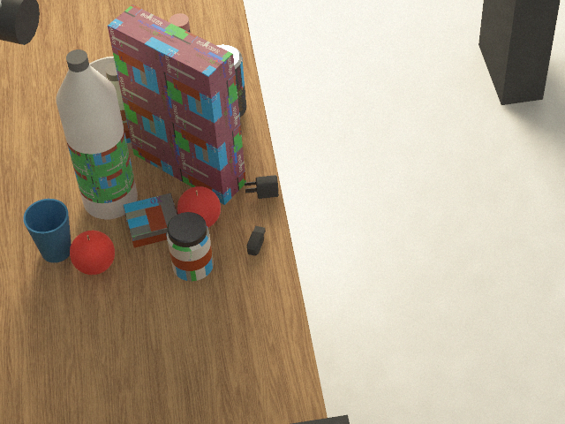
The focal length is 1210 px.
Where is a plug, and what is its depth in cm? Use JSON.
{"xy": [256, 240], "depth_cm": 185.9}
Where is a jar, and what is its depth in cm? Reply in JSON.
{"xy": [190, 246], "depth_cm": 177.2}
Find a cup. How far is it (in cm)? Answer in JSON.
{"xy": [49, 229], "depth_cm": 188.2}
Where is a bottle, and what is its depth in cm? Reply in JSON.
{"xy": [95, 139], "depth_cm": 178.1}
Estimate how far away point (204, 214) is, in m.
1.859
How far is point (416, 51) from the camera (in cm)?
337.1
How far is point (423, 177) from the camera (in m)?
3.080
